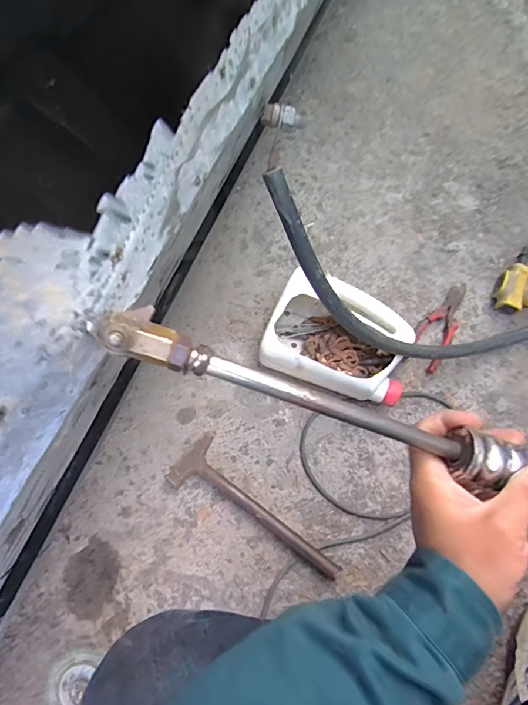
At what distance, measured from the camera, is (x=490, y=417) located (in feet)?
2.290

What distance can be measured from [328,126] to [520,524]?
0.845m

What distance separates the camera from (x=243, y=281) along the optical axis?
796 millimetres

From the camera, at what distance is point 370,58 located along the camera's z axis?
949mm

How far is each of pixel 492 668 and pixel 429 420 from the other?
523mm

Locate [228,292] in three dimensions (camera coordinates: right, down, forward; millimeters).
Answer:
(-65, -110, 781)

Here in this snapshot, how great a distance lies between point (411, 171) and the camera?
0.859 metres

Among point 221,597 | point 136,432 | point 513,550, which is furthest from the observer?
point 136,432

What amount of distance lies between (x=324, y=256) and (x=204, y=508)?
0.485 meters

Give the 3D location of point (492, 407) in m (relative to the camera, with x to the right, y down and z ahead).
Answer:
(0.380, 0.091, 0.699)

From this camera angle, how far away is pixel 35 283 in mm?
226

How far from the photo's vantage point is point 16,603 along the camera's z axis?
2.085 ft

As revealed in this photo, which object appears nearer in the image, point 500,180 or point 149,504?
point 149,504

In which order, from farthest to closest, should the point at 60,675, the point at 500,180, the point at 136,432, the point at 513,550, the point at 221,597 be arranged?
the point at 500,180 → the point at 136,432 → the point at 221,597 → the point at 60,675 → the point at 513,550

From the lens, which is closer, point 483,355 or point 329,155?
point 483,355

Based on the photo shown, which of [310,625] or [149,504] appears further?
[149,504]

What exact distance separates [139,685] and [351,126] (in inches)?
38.08

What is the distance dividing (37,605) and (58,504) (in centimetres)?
39.1

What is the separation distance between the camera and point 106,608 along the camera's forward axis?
64.0 centimetres

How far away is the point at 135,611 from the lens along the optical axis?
63.9cm

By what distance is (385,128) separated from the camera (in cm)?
88.2

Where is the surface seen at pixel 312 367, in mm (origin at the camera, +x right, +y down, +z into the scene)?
(73, 23, 645)

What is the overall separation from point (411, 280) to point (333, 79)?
494 mm
